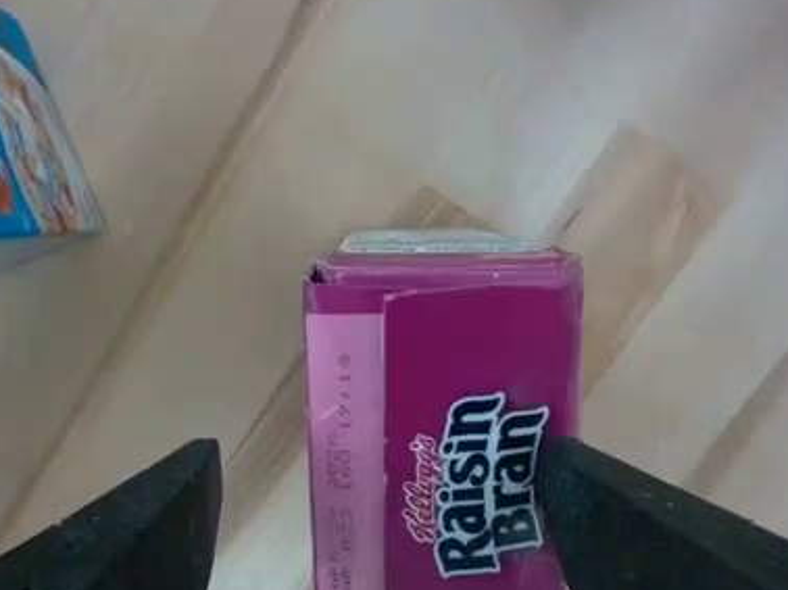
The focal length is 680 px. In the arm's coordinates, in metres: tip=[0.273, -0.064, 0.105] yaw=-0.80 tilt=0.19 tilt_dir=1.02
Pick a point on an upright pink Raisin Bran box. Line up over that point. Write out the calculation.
Upright pink Raisin Bran box: at (453, 459)
Going straight down, the gripper lands at: (385, 468)
Gap right in the image ≈ 0.010 m
Gap up in the image ≈ 0.003 m
Image right, in the arm's axes = (cos(yaw), sin(yaw)) = (cos(-0.80), sin(-0.80)) = (0.697, -0.717)
Image up, in the arm's axes = (-sin(yaw), cos(yaw)) = (0.717, 0.697)
Move = gap right * image right + gap up * image up = 0.010 * (0.697, -0.717) + 0.003 * (0.717, 0.697) = (0.009, -0.005) m
Goal = tip + move = (0.273, -0.064) + (0.009, -0.005) = (0.282, -0.069) m
Length of the move = sqrt(0.009^2 + (-0.005)^2) = 0.010 m
Already lined up (within 0.02 m)? 0.010 < 0.02, so yes
